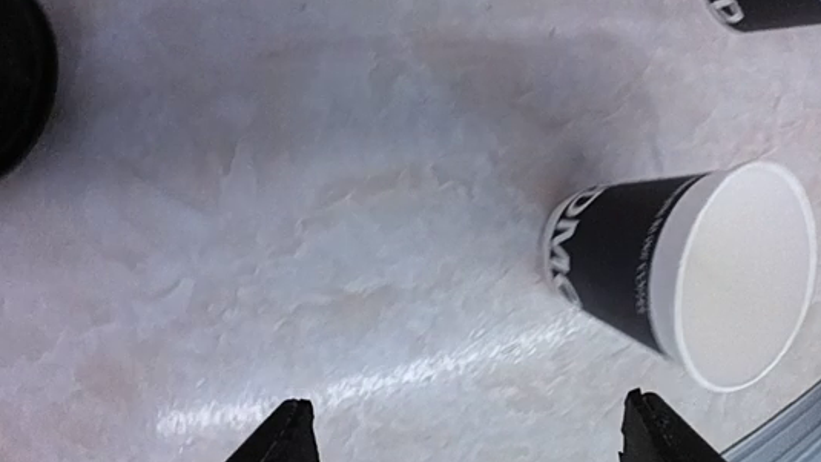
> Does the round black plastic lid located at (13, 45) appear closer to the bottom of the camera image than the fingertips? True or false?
False.
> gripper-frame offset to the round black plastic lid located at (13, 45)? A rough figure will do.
You'd move 0.19 metres to the left, 0.06 metres up and 0.11 metres forward.
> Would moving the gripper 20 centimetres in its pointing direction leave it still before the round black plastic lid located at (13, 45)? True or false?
False.
